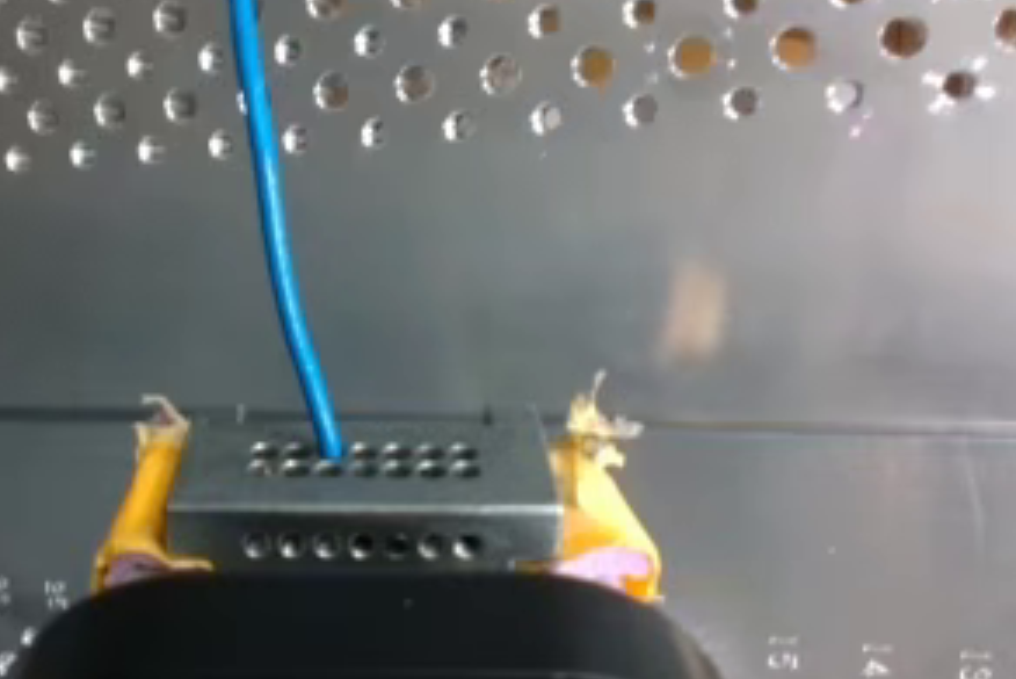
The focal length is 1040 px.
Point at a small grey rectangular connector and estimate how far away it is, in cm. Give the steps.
Location: (436, 499)
Opposite edges: (170, 504), (556, 488)
Span in pixels = √((556 - 170)² + (504 - 488)²) = 386 px
Actual span ≈ 4.2 cm
Depth = focal length · actual span / span in pixels = 1040 · 4.2 / 386 = 11.3 cm
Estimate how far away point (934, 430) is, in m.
0.22
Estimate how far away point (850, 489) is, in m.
0.23
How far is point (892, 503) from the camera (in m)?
0.23
